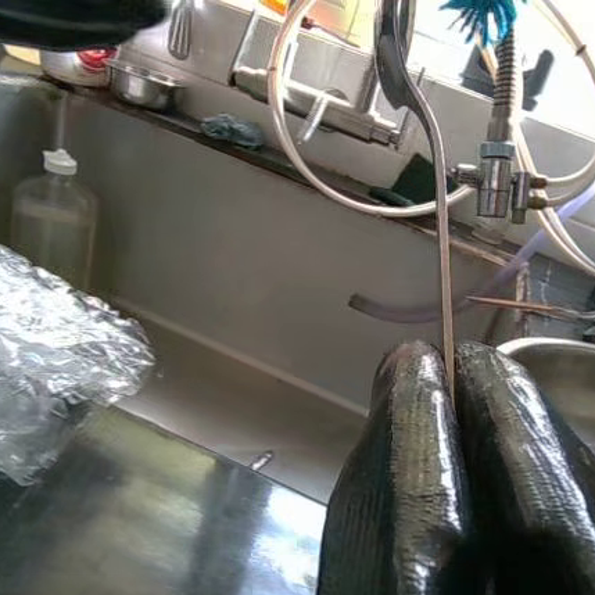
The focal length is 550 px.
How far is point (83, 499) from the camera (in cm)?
14.3
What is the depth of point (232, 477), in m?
0.17
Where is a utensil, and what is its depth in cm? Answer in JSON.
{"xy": [146, 89], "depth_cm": 59.2}
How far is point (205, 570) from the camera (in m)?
0.14
